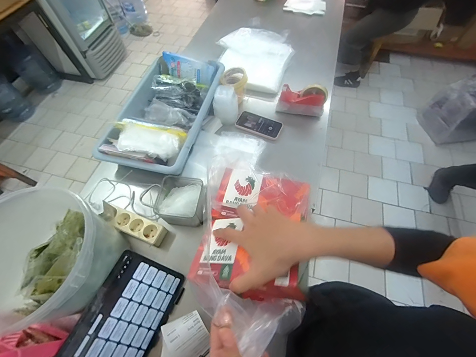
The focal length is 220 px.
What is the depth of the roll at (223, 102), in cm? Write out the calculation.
Opposite edges: (225, 85), (225, 125)
Actual size across the line of sight ≈ 14.2 cm
Apparent size = 125 − 85 = 40 px
Depth = focal length × actual size / apparent size = 220 × 14.2 / 40 = 78.1 cm
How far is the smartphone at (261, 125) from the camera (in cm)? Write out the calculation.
Opposite edges: (237, 118), (280, 133)
Actual size across the line of sight ≈ 16.0 cm
Apparent size = √((280 − 237)² + (133 − 118)²) = 46 px
Depth = focal length × actual size / apparent size = 220 × 16.0 / 46 = 76.5 cm
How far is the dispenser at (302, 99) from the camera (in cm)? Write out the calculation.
Opposite edges: (279, 97), (326, 101)
Actual size across the line of sight ≈ 17.0 cm
Apparent size = √((326 − 279)² + (101 − 97)²) = 47 px
Depth = focal length × actual size / apparent size = 220 × 17.0 / 47 = 79.6 cm
